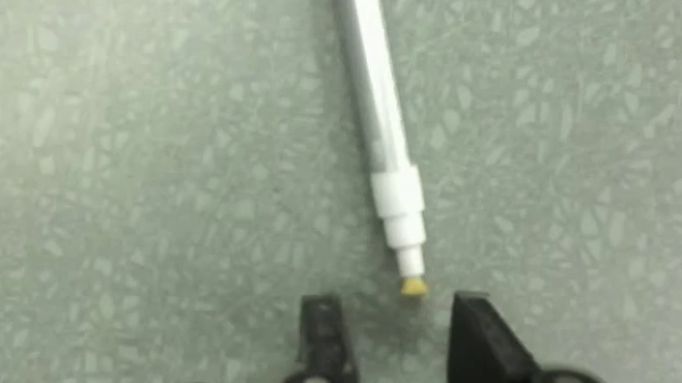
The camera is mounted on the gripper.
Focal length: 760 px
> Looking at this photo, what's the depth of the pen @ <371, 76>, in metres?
approximately 0.18 m
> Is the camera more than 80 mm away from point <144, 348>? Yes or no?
yes
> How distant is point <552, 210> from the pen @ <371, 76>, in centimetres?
approximately 5 cm
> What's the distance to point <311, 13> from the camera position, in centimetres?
approximately 18 cm
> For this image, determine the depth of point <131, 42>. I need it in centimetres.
approximately 18 cm
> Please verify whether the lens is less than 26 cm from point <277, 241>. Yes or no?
yes
